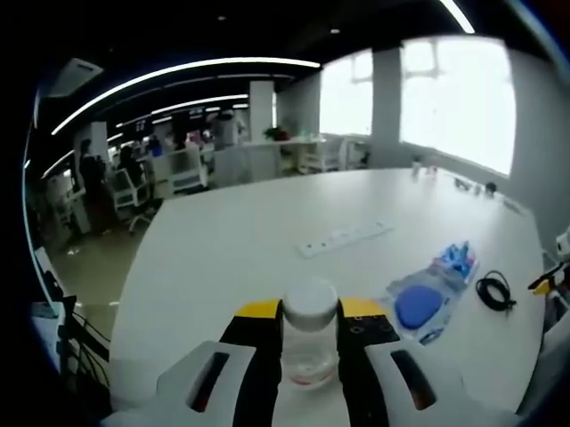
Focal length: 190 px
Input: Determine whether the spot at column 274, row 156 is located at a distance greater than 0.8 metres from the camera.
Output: yep
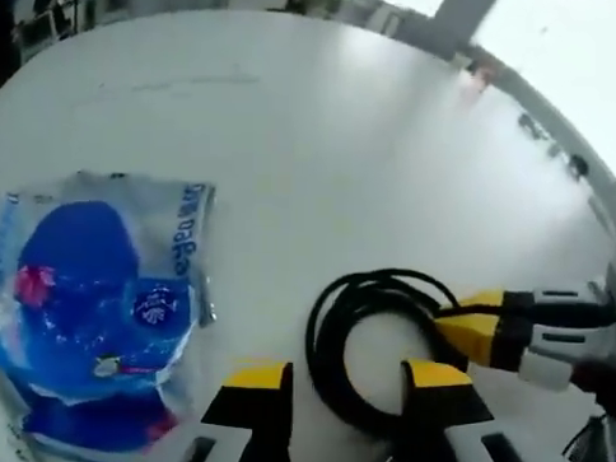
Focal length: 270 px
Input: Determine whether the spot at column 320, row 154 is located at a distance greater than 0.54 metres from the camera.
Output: nope
